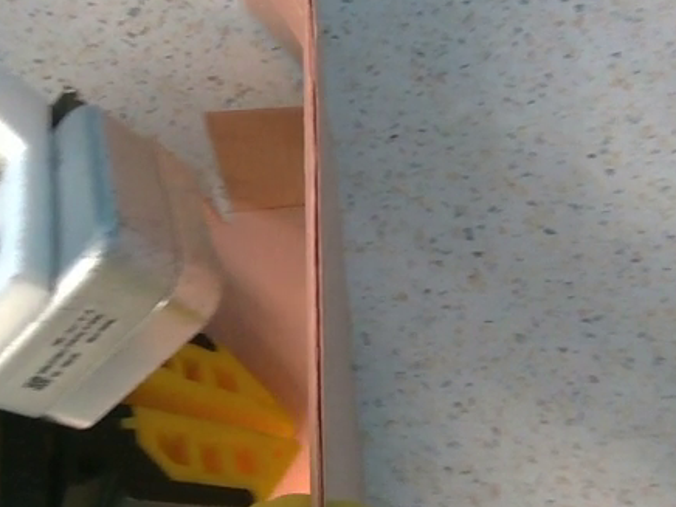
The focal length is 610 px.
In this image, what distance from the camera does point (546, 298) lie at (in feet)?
0.697

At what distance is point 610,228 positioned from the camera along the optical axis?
0.714 feet

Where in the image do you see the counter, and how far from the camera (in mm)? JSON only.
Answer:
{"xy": [560, 234], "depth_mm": 217}

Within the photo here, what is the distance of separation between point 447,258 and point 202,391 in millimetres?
98

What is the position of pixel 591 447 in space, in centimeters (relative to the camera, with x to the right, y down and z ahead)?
(8.5, 6.5, 20.1)

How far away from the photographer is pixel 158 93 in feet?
0.762

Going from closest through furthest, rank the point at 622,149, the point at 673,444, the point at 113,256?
the point at 113,256
the point at 673,444
the point at 622,149

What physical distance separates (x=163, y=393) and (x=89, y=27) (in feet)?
0.521

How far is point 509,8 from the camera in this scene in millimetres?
237

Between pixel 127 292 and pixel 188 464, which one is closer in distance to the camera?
pixel 127 292

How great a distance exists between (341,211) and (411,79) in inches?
2.23

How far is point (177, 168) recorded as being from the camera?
0.117m

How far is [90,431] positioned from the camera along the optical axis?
0.129 m

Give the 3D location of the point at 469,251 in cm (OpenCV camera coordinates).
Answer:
(4.6, 0.0, 21.7)

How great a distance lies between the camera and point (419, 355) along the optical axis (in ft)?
0.684

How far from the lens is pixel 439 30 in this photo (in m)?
0.236

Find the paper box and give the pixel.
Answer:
(315, 234)

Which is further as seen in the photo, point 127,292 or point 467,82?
point 467,82

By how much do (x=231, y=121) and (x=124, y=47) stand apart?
5.4cm
